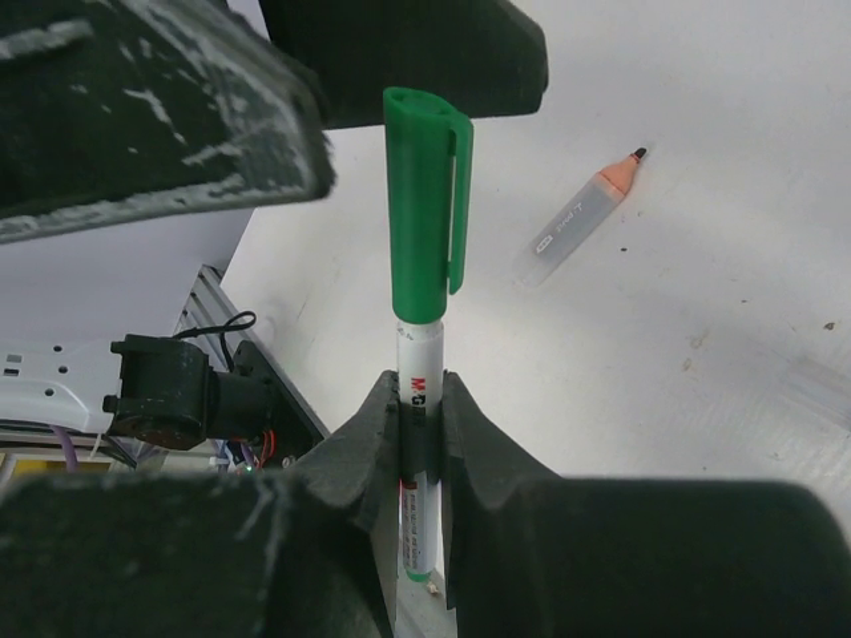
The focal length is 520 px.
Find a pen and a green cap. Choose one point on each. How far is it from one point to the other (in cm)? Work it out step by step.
Pen: pixel (607, 189), depth ≈ 29.9 cm
Green cap: pixel (427, 133), depth ≈ 8.0 cm
Offset across the image ≈ 11.5 cm
Depth offset = 29.9 − 8.0 = 21.9 cm
Distance = √(offset across the image² + depth offset²) = √(11.5² + 21.9²) = 24.7 cm
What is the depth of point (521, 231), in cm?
34.9
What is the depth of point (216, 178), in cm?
6.5
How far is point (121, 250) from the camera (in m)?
0.664
